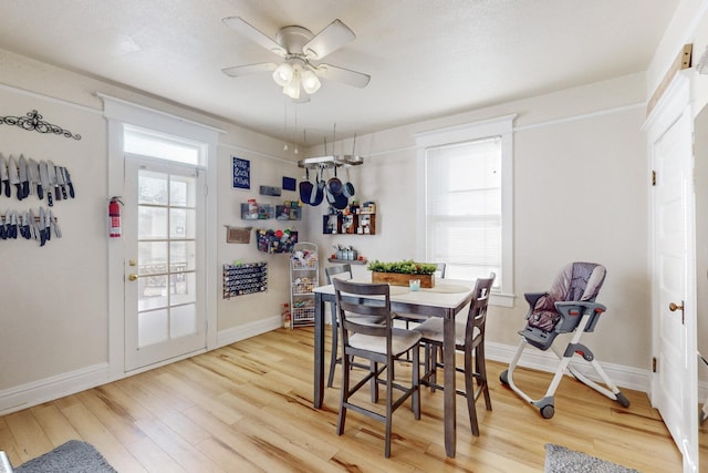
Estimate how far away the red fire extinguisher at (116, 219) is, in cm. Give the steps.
Endpoints: (116, 196), (114, 238)
Real size ≈ 35.3 cm
Apparent size = √((116 − 114)² + (238 − 196)²) = 42 px
Focal length ≈ 330 px
Depth = focal length × real size ÷ apparent size = 330 × 35.3 ÷ 42 = 277.4 cm
